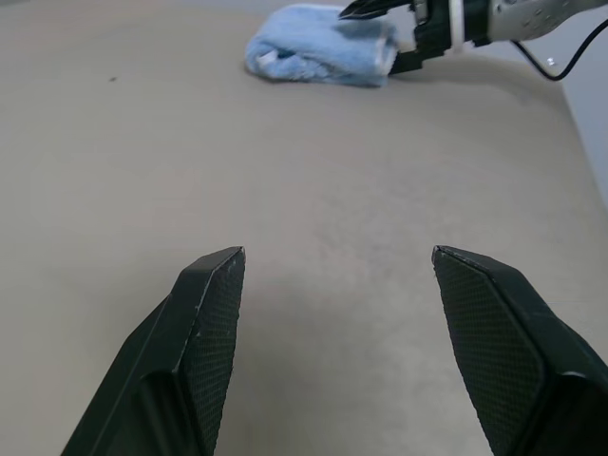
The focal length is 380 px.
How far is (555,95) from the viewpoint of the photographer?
39.5 centimetres

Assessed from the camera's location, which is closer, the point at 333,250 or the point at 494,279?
the point at 494,279

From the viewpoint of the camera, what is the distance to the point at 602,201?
10.38 inches

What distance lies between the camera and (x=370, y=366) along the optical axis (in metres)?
0.165

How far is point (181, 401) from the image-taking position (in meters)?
0.061

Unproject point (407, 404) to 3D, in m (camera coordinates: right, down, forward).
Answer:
(0.043, 0.072, 0.154)

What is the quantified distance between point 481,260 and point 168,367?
2.68 inches

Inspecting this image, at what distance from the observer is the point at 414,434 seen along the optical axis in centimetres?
14.5

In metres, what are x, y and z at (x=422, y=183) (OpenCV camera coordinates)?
(0.084, -0.033, 0.261)

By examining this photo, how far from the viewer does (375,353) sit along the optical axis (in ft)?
0.555

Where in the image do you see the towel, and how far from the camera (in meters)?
[318,42], 0.358 meters

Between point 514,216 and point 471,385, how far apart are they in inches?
7.69

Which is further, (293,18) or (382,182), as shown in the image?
(293,18)

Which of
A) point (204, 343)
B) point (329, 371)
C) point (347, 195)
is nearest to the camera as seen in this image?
point (204, 343)

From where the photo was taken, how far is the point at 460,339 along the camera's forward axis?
0.087 m

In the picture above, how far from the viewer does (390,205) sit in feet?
0.798

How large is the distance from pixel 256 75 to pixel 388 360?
32.0cm

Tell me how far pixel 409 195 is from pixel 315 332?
0.124m
